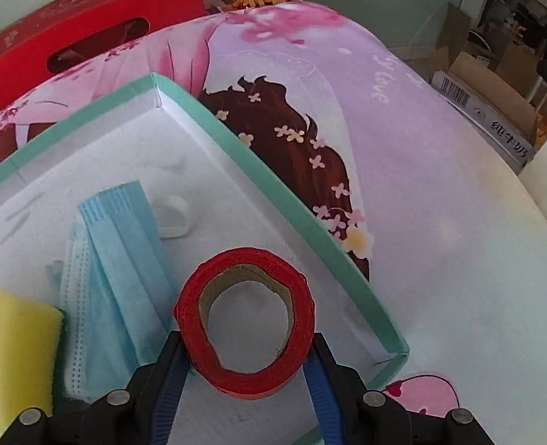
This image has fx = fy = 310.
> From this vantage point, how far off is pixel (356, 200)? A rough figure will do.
172 mm
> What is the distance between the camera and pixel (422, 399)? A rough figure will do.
119 mm
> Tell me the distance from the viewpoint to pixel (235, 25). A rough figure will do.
291 mm
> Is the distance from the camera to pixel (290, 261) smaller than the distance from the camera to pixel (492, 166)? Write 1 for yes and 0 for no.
1
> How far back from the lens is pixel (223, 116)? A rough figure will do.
208 mm
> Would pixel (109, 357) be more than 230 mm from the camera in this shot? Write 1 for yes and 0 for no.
0
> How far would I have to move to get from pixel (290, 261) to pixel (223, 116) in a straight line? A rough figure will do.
118 mm
